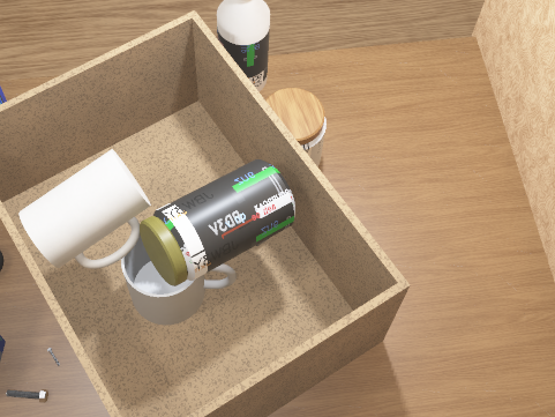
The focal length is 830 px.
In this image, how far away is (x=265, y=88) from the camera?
110.3 cm

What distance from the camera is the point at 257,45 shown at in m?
1.01

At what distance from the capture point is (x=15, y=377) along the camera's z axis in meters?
0.92

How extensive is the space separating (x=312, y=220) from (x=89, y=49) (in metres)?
1.49

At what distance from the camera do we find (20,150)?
0.94 meters

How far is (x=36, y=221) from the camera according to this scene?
0.81 m

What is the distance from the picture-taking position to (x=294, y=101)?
0.97 metres

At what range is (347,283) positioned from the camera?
0.93 m

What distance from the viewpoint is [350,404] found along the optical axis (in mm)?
918

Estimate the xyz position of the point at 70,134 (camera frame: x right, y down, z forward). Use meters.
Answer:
(-0.247, -0.088, 0.979)

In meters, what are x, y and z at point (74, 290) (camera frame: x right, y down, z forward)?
(-0.237, 0.095, 0.960)

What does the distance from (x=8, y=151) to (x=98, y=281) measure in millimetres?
182

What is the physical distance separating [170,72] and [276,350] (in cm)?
35.4

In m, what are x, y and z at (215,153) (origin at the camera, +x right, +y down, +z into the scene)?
(-0.079, -0.071, 1.052)

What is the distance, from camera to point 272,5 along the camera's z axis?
2.33m

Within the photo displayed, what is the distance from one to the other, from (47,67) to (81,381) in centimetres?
146.4
